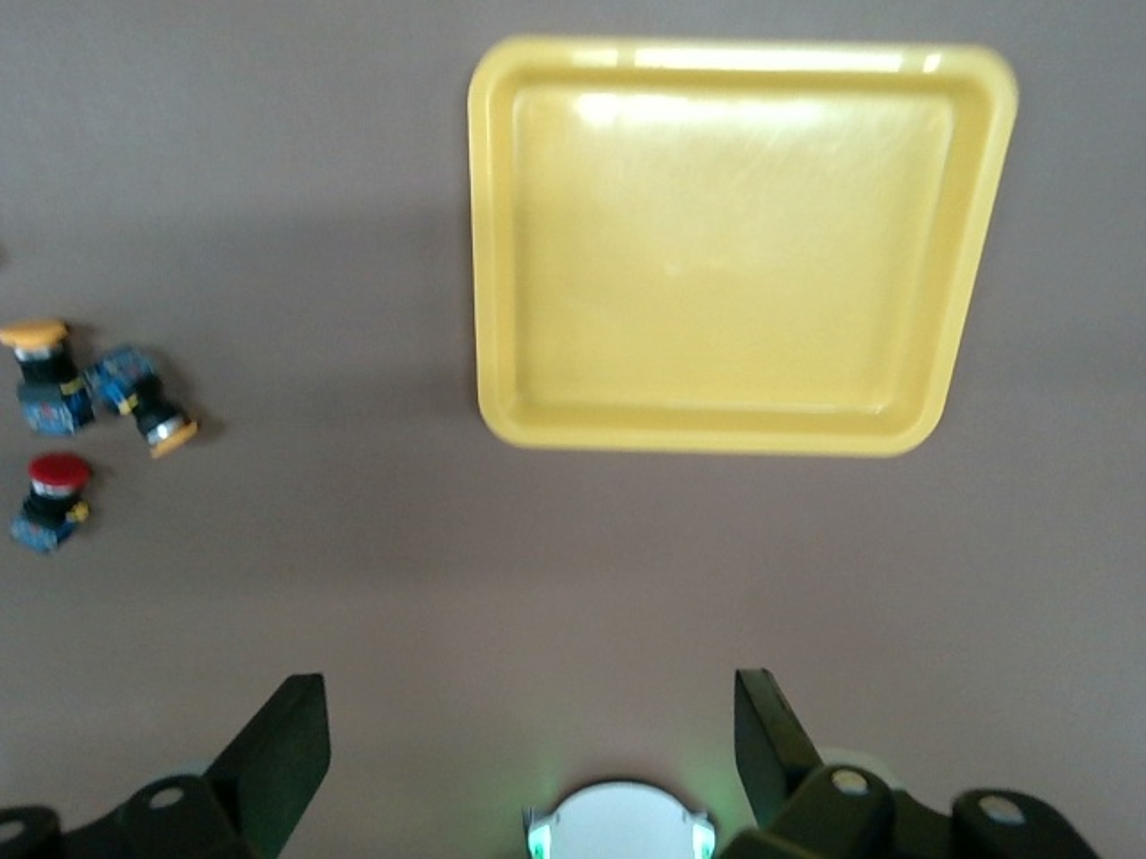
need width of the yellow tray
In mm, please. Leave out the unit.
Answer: 332
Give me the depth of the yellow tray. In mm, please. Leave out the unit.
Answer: 471
